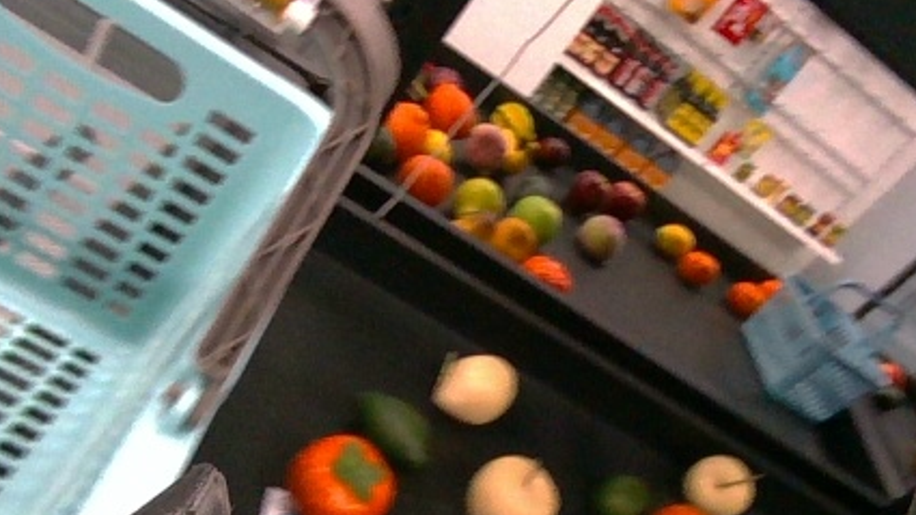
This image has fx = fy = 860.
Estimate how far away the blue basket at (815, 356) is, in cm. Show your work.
Real span ≈ 27.1 cm
Edge pixels: (773, 298), (874, 389)
Span in pixels = √((874 − 773)² + (389 − 298)²) = 136 px
Depth = focal length × real span / span in pixels = 860 × 27.1 / 136 = 171.4 cm
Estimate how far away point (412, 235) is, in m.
1.15
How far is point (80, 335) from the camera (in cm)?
50.0
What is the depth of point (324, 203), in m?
0.27
